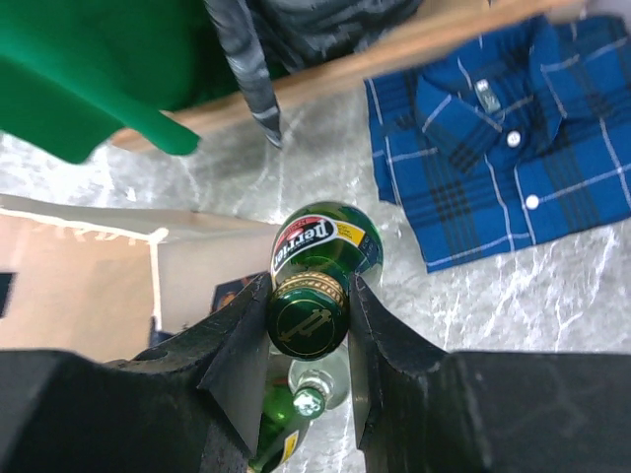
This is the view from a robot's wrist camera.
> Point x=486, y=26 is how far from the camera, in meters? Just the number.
0.416
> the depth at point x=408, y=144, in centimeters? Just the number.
44.6
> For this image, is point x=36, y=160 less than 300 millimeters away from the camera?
no
